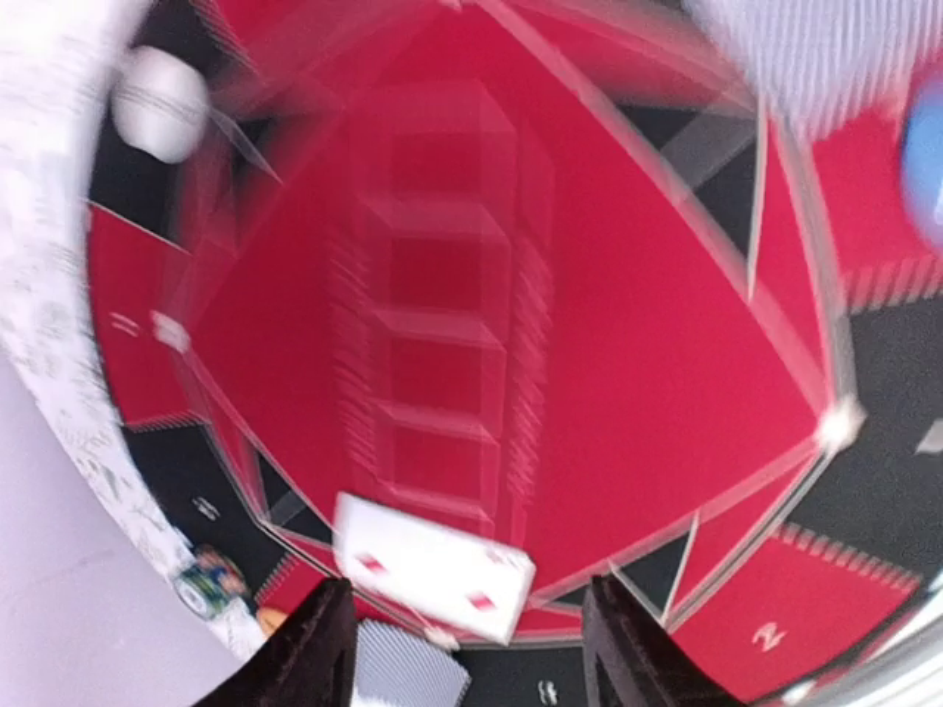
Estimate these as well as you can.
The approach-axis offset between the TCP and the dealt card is 3.2 inches.
